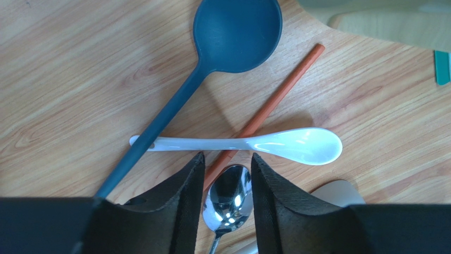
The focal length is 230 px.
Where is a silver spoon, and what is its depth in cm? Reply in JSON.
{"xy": [229, 204], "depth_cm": 16.2}
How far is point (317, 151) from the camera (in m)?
0.15
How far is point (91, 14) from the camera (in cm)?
10.9
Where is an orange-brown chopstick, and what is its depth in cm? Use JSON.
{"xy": [218, 167], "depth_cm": 15.4}
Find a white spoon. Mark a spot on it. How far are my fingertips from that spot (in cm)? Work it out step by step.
Where the fingertips would meet: at (227, 158), depth ≈ 14.9 cm
White spoon: at (310, 145), depth ≈ 15.1 cm
Ahead = object depth − fingertip depth = 15.1 − 14.9 = 0.2 cm
Right of the fingertips ≈ 5.5 cm
Down from the fingertips ≈ -0.8 cm
Total distance = √(ahead² + right² + down²) = √(0.2² + 5.5² + (-0.8)²) = 5.6 cm
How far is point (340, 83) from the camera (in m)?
0.14
